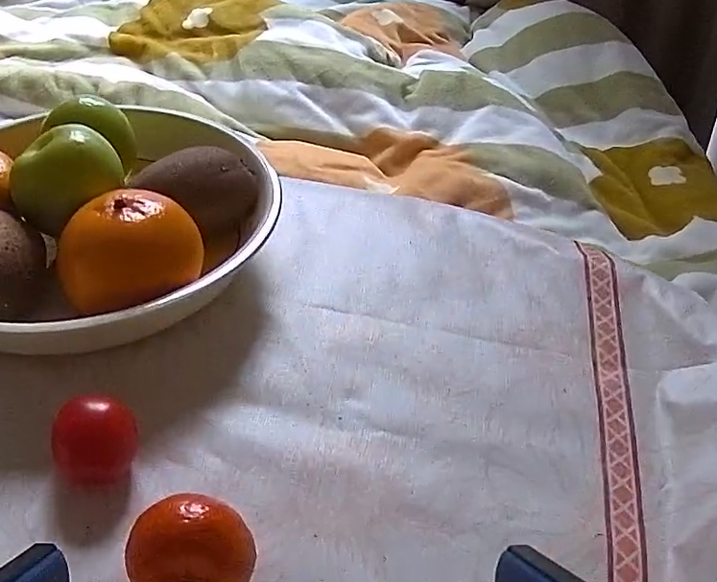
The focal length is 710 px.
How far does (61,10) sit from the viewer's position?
1106 mm

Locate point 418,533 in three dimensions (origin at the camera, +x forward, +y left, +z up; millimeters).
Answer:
(243, -23, -85)

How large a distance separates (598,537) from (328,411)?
118 millimetres

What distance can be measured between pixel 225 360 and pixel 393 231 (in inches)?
5.19

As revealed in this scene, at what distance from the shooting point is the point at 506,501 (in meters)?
0.258

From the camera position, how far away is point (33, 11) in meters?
1.082

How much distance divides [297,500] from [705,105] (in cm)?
135.3

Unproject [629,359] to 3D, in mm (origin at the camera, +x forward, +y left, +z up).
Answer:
(329, -131, -30)

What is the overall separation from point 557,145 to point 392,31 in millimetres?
419

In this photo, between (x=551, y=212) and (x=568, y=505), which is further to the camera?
(x=551, y=212)

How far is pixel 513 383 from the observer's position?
308mm

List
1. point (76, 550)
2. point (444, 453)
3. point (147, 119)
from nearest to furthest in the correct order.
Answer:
point (76, 550)
point (444, 453)
point (147, 119)

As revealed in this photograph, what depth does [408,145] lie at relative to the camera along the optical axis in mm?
828

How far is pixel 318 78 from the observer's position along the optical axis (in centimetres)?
87.4

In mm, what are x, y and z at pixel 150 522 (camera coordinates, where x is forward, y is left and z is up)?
(198, 61, -68)

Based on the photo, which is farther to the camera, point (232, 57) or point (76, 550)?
point (232, 57)

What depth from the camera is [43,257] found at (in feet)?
0.968

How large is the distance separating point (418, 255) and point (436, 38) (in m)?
0.892

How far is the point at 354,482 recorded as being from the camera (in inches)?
10.11

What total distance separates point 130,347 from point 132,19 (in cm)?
90.6

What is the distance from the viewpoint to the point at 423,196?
2.392 ft

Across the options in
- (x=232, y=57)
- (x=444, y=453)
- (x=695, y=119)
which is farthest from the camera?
(x=695, y=119)

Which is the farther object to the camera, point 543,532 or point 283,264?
point 283,264
